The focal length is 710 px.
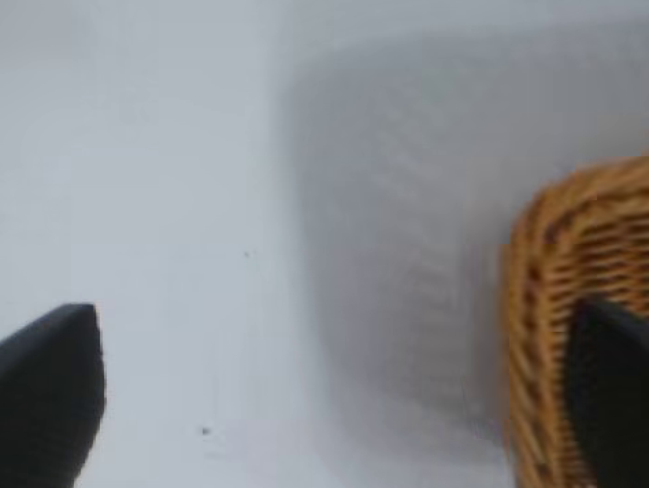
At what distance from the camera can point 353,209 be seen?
11.37 inches

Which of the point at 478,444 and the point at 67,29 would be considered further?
the point at 478,444

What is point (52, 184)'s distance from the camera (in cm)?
27.8

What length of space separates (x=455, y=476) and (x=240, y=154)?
0.171m

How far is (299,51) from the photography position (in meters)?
0.272

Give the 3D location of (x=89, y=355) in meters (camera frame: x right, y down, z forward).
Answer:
(-0.038, 0.018, 0.119)

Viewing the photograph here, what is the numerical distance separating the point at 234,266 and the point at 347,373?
2.63 inches

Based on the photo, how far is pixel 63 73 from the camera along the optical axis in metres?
0.268

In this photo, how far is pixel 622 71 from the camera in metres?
0.283

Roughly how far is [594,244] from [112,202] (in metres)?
0.193

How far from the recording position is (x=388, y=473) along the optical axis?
318 mm

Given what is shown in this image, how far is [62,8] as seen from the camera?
0.263m

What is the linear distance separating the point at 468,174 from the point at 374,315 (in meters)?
0.071

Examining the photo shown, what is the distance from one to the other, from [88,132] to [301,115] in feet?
0.271

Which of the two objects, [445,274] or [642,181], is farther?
[445,274]

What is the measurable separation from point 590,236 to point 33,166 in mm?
220

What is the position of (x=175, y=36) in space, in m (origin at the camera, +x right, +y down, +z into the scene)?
(-0.057, -0.079, 0.268)

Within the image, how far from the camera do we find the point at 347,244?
0.292 m

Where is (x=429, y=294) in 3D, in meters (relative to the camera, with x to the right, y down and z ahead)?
(0.044, 0.021, 0.300)

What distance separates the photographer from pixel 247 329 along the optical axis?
29.8 centimetres
